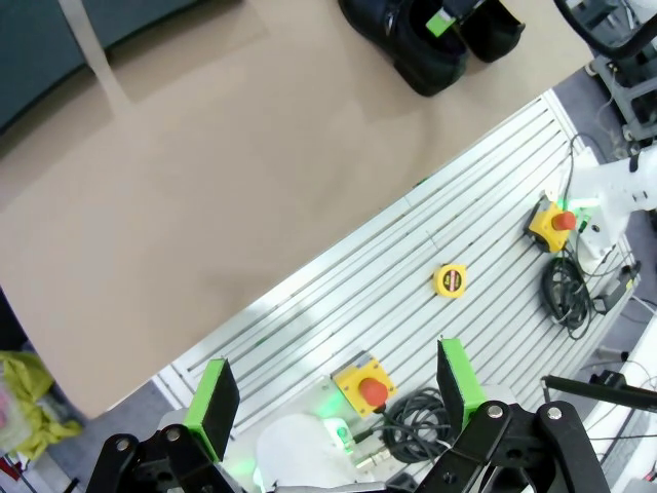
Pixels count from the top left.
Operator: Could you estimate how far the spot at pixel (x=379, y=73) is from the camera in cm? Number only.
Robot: 50.0
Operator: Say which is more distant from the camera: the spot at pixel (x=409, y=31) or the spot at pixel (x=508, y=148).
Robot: spot at pixel (x=508, y=148)
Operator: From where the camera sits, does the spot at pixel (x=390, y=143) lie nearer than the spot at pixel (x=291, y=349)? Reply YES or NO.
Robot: YES
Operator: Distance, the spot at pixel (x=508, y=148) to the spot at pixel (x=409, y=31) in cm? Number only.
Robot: 39.3
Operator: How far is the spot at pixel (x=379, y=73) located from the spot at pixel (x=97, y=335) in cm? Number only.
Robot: 52.3
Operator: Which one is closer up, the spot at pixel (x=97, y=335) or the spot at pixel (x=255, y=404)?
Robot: spot at pixel (x=97, y=335)
